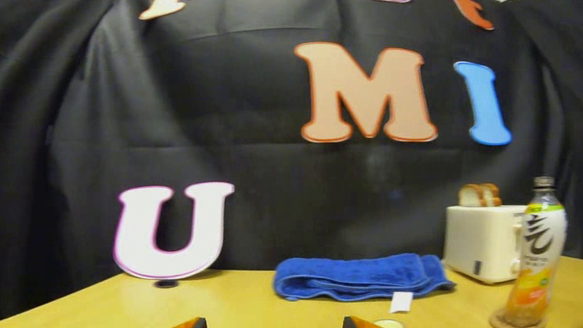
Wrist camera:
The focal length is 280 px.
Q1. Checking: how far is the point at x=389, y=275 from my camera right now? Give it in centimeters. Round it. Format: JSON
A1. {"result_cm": 47}

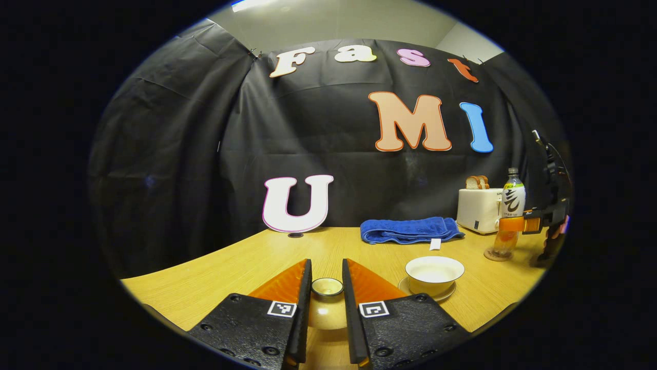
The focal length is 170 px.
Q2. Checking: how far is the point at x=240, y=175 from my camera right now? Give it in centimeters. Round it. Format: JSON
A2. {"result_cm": 64}

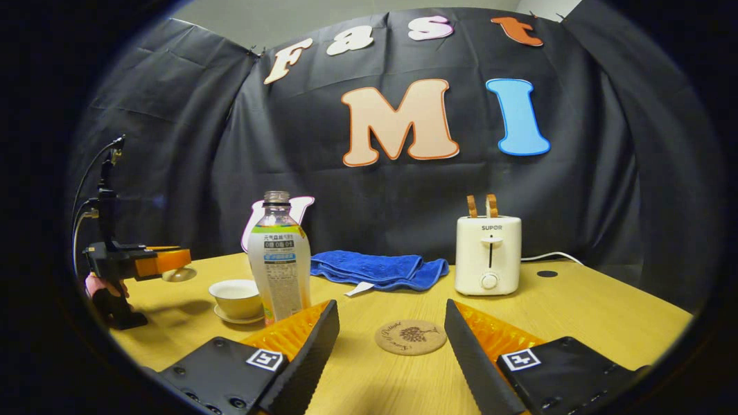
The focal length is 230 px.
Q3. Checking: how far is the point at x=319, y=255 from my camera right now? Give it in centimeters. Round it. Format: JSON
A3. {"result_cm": 69}

